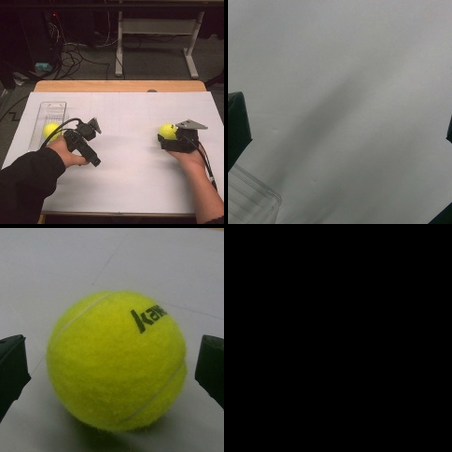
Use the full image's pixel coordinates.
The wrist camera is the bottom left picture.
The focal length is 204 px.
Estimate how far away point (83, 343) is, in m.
0.07
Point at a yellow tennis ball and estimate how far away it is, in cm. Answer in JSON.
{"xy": [117, 340], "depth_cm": 7.2}
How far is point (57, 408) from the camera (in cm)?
12.2
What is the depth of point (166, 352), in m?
0.07
